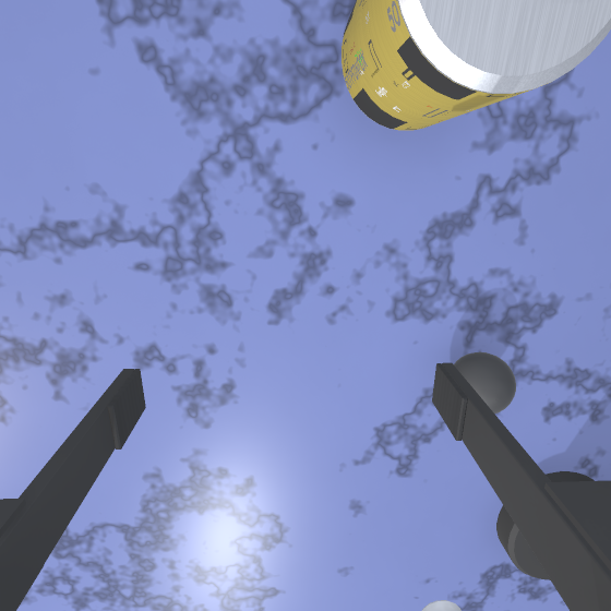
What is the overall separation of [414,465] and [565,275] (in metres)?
0.169

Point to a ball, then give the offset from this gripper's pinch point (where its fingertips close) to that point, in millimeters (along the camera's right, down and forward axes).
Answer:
(489, 379), offset (114, 19, 114)

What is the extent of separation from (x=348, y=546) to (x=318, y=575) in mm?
38

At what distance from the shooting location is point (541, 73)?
0.121 metres

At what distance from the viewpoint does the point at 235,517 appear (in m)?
0.302

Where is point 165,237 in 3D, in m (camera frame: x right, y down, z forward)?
(-0.083, -0.040, 0.236)

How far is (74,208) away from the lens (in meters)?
0.228

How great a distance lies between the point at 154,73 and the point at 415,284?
0.190 m

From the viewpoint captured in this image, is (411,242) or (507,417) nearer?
(411,242)

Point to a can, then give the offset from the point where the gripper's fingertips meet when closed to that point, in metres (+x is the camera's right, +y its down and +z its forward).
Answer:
(460, 54), offset (0.050, -0.099, -0.005)

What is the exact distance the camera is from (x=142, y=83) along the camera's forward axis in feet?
0.694

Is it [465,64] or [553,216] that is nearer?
[465,64]

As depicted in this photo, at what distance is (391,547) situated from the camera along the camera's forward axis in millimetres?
320

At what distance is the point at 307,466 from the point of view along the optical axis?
29.2 centimetres

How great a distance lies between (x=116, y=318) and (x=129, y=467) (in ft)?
0.369

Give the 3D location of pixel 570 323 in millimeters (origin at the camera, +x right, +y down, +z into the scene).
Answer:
(179, 12, 269)

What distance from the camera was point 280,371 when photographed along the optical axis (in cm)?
26.7

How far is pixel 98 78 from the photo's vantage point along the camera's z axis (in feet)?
0.687
